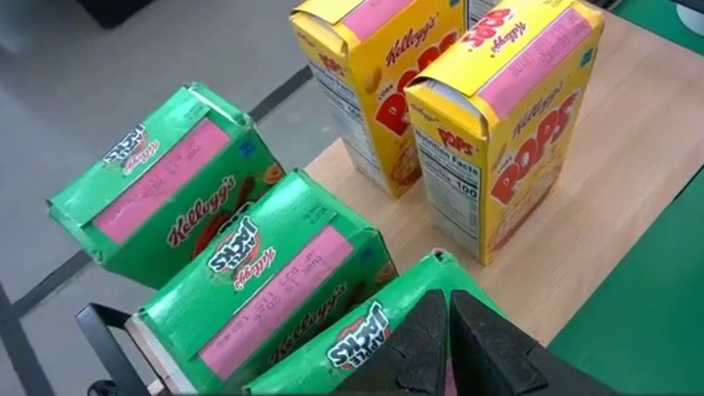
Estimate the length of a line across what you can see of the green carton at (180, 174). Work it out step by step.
Actual size ≈ 7.4 cm
Edge pixels: (92, 255), (246, 115)
Apparent size = √((246 − 92)² + (255 − 115)²) = 208 px
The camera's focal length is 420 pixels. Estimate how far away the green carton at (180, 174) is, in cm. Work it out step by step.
Depth = focal length × actual size / apparent size = 420 × 7.4 / 208 = 14.9 cm
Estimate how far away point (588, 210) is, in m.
0.26
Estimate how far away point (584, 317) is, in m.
0.37
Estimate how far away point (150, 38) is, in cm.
194.6
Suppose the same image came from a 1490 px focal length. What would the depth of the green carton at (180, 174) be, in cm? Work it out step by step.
Depth = focal length × actual size / apparent size = 1490 × 7.4 / 208 = 53.0 cm
